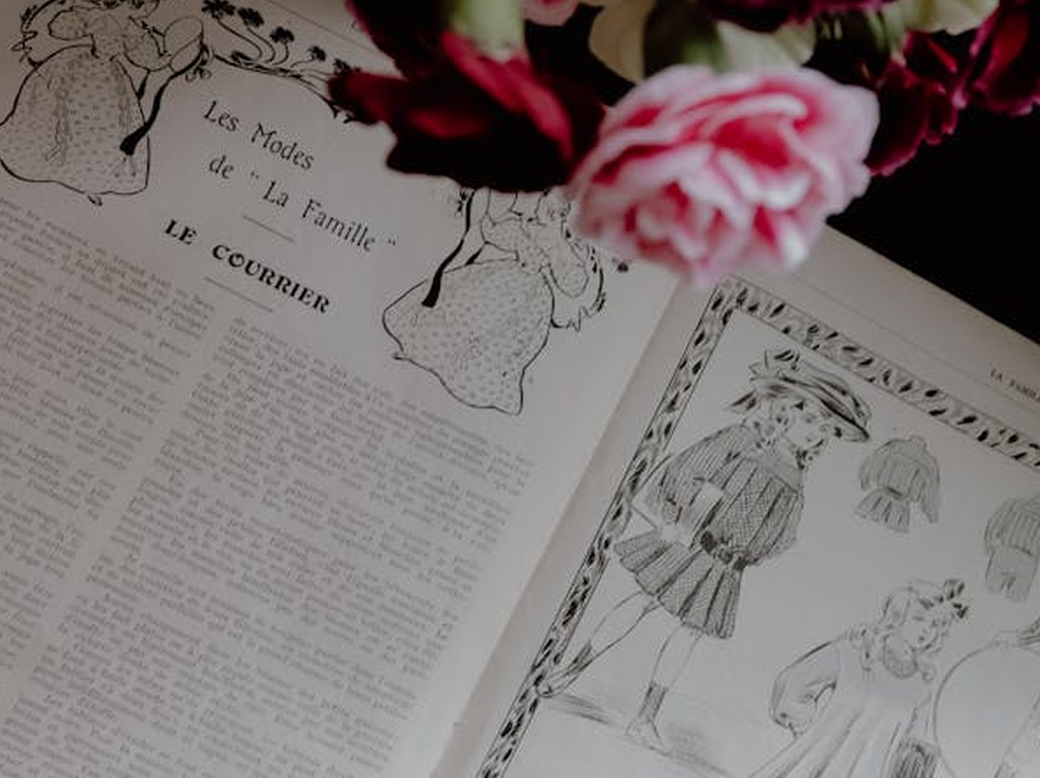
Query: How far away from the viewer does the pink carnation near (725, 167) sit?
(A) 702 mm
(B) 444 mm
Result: B
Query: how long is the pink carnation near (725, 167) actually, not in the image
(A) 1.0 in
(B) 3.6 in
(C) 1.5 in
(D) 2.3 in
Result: D
